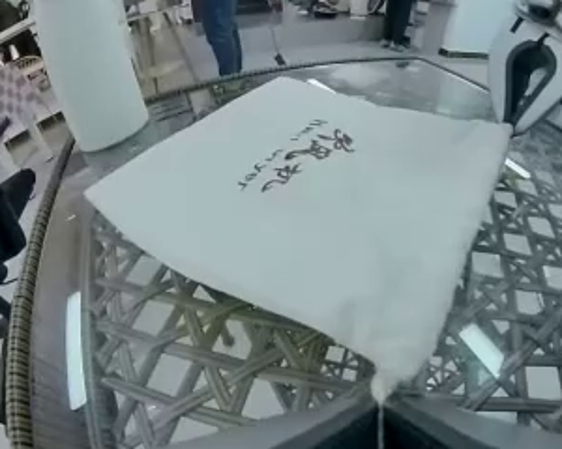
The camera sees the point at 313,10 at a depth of 3.893 m.
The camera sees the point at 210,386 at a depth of 0.137 m.
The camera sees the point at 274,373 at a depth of 0.136 m.
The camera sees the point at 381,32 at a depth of 3.547 m.
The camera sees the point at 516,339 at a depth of 0.113 m.
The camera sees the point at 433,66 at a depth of 0.469 m.
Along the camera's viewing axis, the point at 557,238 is 0.157 m out.
